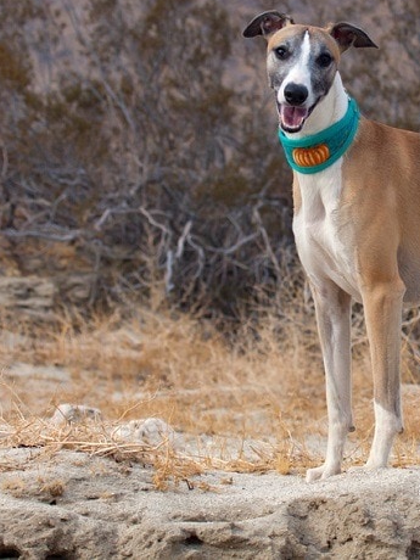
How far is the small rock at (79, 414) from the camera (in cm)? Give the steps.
Edges: (51, 417), (100, 411)
Actual size ≈ 25.3 cm
Size in pixels = √((100 - 51)² + (417 - 411)²) = 49 px
Focal length ≈ 1210 px
Depth = focal length × actual size / size in pixels = 1210 × 25.3 / 49 = 624.8 cm
